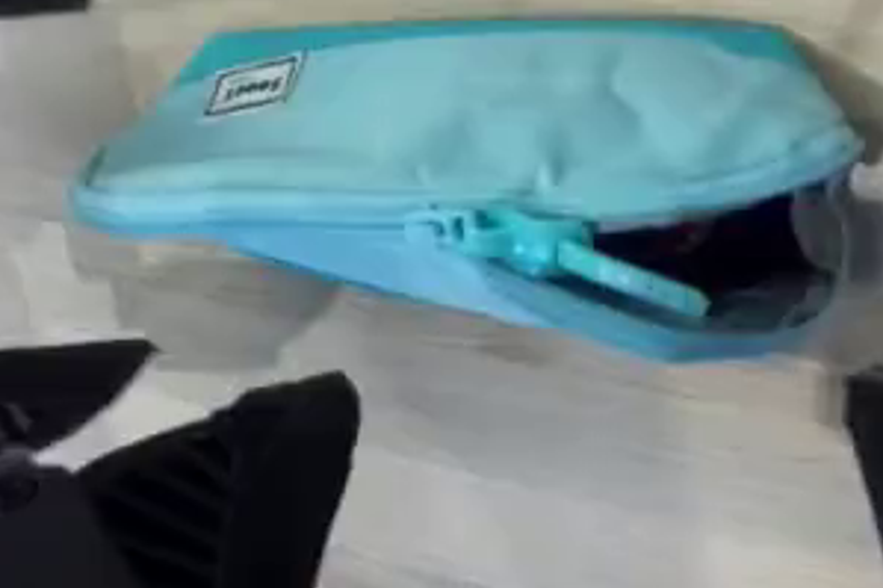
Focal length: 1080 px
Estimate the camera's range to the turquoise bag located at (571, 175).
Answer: 0.262 m
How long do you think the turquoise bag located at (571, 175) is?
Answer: 0.215 m
